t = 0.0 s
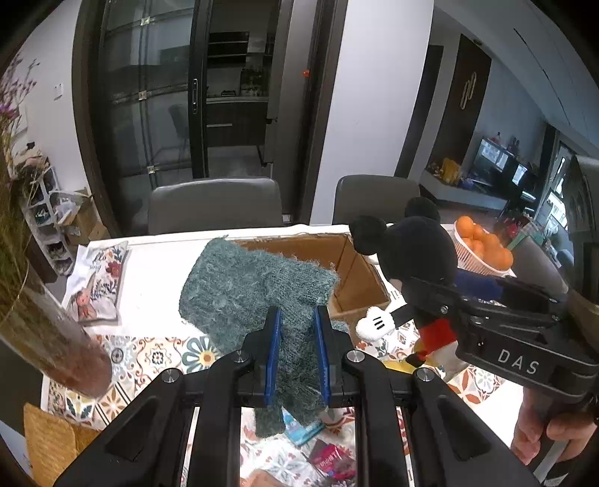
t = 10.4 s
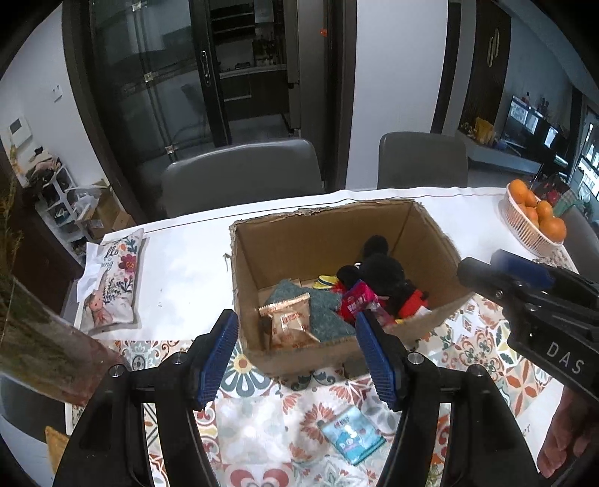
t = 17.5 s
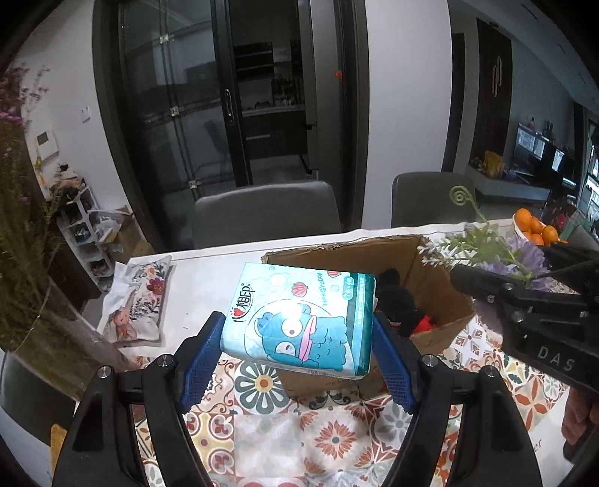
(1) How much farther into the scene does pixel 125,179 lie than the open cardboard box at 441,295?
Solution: 0.857m
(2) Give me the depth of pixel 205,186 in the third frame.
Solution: 1.389m
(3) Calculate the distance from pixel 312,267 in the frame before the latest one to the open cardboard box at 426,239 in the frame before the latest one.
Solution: 0.166m
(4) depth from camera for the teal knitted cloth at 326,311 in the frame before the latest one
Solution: 0.285m
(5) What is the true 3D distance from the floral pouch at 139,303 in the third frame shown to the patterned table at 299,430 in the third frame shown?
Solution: 0.356m
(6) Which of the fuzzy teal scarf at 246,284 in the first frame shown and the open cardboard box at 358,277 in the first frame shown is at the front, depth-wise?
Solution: The fuzzy teal scarf
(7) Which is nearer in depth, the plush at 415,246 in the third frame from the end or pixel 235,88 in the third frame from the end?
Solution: The plush at 415,246 in the third frame from the end
